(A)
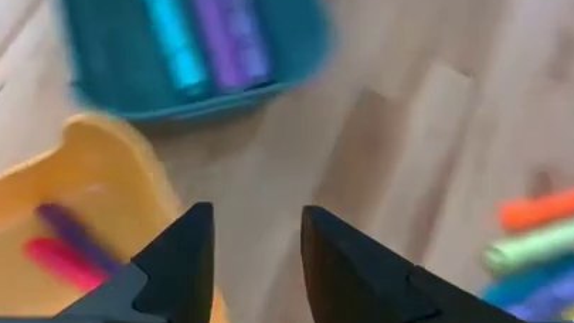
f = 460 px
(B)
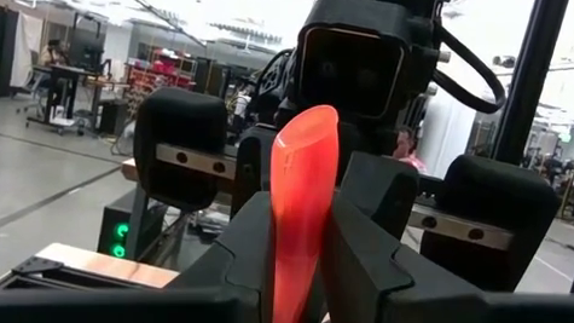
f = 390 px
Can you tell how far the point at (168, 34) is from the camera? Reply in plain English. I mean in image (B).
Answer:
The camera is 5.196 meters from the point at (168, 34).
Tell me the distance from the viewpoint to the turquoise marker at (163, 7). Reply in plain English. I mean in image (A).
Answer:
Maybe 0.291 meters.
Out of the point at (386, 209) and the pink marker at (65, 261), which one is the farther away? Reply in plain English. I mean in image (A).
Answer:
The point at (386, 209) sits farther back.
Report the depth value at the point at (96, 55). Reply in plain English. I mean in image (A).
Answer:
About 0.285 meters.
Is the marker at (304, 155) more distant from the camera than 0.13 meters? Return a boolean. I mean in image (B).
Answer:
false
